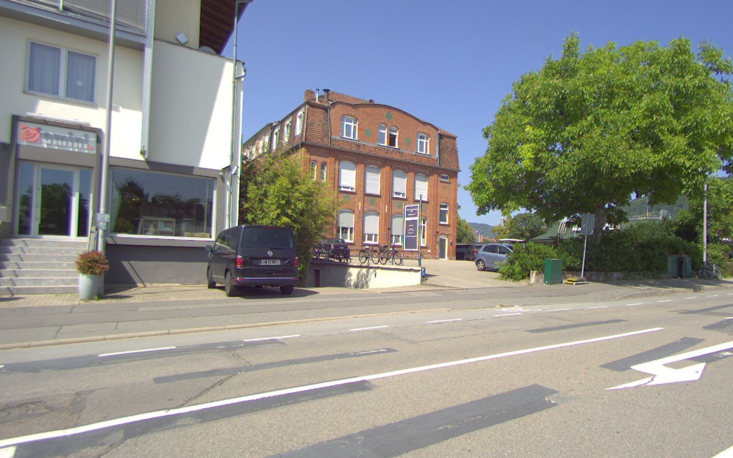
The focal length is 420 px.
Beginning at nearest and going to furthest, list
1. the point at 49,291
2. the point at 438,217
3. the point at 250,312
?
the point at 250,312
the point at 49,291
the point at 438,217

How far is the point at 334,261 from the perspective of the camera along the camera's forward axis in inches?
911

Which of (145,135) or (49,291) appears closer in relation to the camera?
(49,291)

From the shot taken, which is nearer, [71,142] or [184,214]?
[71,142]

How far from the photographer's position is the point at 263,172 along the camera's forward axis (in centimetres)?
1709

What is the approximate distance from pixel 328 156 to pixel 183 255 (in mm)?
21530

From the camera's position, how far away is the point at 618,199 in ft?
71.4

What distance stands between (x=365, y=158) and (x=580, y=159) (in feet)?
74.4

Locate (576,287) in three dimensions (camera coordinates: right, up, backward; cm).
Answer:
(883, -236, -1727)

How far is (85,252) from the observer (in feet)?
33.9

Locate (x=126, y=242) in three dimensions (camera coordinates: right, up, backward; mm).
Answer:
(-8113, -457, -14201)

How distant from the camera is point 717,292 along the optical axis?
1746 centimetres

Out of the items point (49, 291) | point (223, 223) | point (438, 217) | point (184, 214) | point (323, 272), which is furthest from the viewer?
point (438, 217)

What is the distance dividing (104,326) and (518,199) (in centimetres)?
1949

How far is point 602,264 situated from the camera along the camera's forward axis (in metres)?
20.3

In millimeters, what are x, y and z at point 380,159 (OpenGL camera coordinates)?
(1305, 6053, -38077)

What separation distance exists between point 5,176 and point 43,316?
6769mm

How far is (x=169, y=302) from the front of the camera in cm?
1044

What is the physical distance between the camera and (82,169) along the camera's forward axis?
13902 mm

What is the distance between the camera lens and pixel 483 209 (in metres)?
26.8

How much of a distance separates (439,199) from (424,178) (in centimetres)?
254

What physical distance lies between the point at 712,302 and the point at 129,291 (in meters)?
18.4

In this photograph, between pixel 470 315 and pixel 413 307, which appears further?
pixel 413 307
